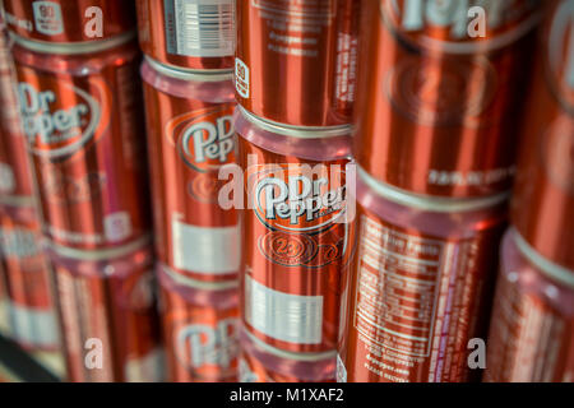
What depth does the camera see the red and silver packaging located at [294, 232] at? Answer in a sentence.
The red and silver packaging located at [294, 232] appears at a camera distance of 43.5 centimetres.
Point [311, 310] closer than the can lid located at [429, 199]? Answer yes or no.
No.
Estimate the camera's range to point [283, 140]. Answer in a sentence.
Seen from the camera, point [283, 140] lies at a depth of 41.4 centimetres.
